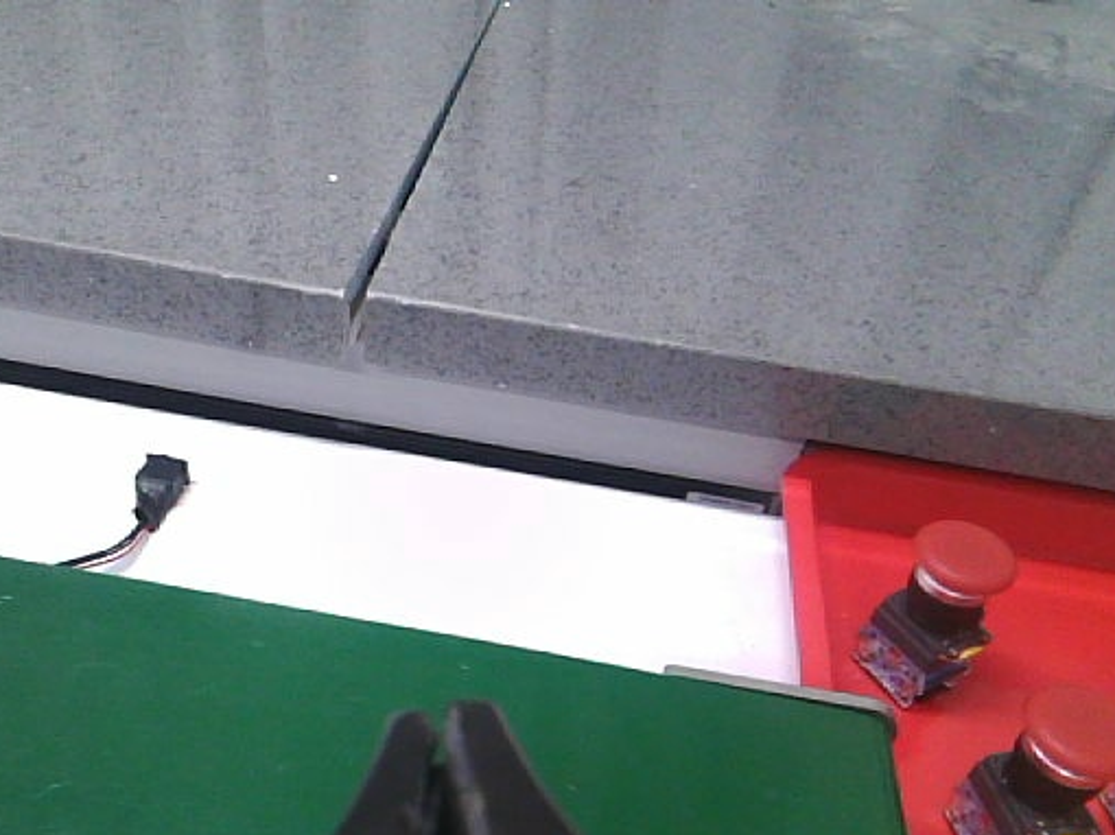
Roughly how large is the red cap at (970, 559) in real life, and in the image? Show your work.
Physical size ≈ 3.6 cm
Edges: (917, 559), (1015, 559)
Size in pixels = 1015 - 917 = 98 px
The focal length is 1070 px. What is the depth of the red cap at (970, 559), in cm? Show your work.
Distance = focal length · physical size / size in pixels = 1070 · 3.6 / 98 = 39.3 cm
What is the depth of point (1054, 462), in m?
0.480
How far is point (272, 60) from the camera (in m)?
0.681
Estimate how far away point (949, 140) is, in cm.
67.0
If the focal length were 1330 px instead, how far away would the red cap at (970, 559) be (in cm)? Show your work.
Distance = focal length · physical size / size in pixels = 1330 · 3.6 / 98 = 48.9 cm
